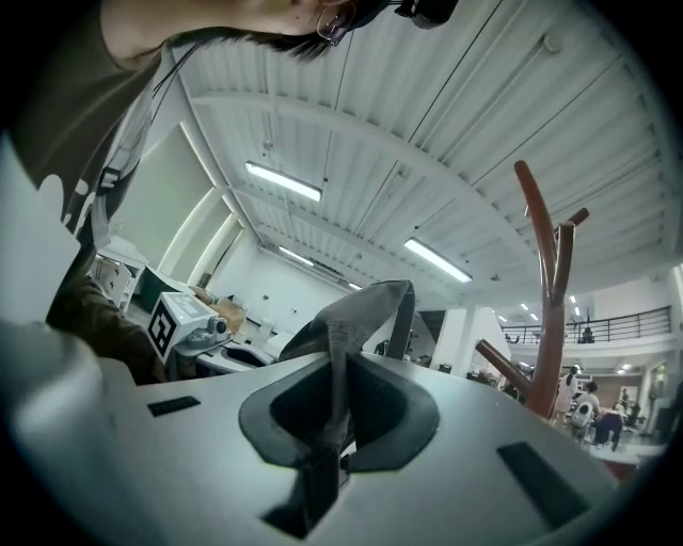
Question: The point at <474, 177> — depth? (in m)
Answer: 1.12 m

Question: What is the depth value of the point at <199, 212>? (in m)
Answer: 2.48 m

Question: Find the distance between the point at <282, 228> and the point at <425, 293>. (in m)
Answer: 4.19 m

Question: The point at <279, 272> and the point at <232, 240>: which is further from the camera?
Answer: the point at <279, 272>

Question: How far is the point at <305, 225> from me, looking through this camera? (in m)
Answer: 3.49 m

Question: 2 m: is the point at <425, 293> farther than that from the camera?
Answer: yes

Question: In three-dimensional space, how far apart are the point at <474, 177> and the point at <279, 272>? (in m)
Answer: 5.31 m

